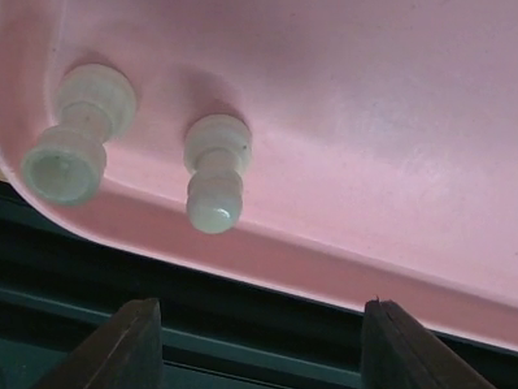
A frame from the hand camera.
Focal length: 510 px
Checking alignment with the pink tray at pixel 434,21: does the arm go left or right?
Right.
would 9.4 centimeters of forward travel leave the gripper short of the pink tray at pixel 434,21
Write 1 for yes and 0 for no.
0
